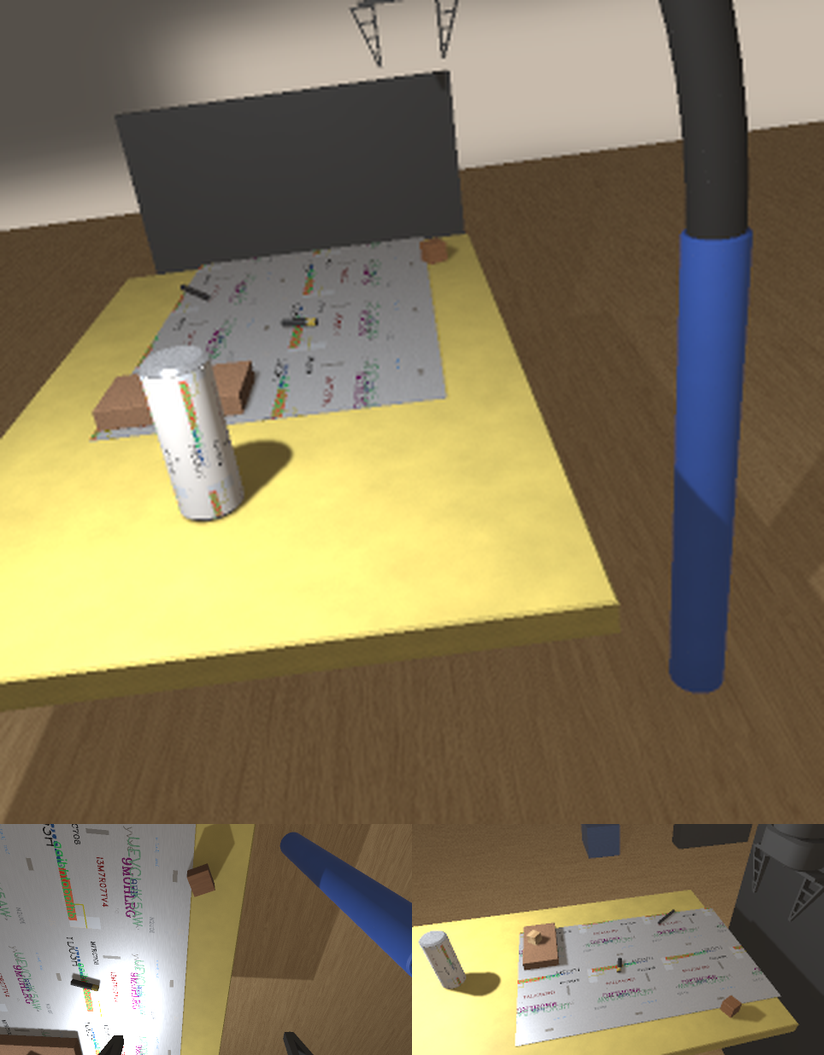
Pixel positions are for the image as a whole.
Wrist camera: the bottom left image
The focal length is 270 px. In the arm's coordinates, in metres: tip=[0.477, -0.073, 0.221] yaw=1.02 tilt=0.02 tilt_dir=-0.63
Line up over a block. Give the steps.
Block: at (201, 880)
Spot straight below the gripper: (201, 878)
Error right in the image ≈ 0.000 m
Error up in the image ≈ -0.002 m
Image right, in the arm's axes = (cos(yaw), sin(yaw)) = (cos(1.02), sin(1.02)) = (0.523, 0.852)
Image up, in the arm's axes = (-sin(yaw), cos(yaw)) = (-0.852, 0.523)
Move = error right × image right + error up × image up = 0.000 × (0.523, 0.852) + (-0.002) × (-0.852, 0.523) = (0.002, -0.001) m
Target = tip + move = (0.477, -0.073) + (0.002, -0.001) = (0.479, -0.074) m
Distance to move = √(0.002² + (-0.001)²) = 0.002 m
Lined up already (within 0.02 m)? 0.002 < 0.02, so yes
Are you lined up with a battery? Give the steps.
Battery: at (85, 985)
Spot straight below the gripper: (201, 878)
Error right in the image ≈ -0.195 m
Error up in the image ≈ -0.182 m
Image right, in the arm's axes = (cos(yaw), sin(yaw)) = (cos(1.02), sin(1.02)) = (0.523, 0.852)
Image up, in the arm's axes = (-sin(yaw), cos(yaw)) = (-0.852, 0.523)
Move = error right × image right + error up × image up = -0.195 × (0.523, 0.852) + (-0.182) × (-0.852, 0.523) = (0.053, -0.261) m
Target = tip + move = (0.477, -0.073) + (0.053, -0.261) = (0.530, -0.334) m
Distance to move = √(0.053² + (-0.261)²) = 0.266 m
Lined up (within 0.02 m)? 0.266 ≥ 0.02, so no
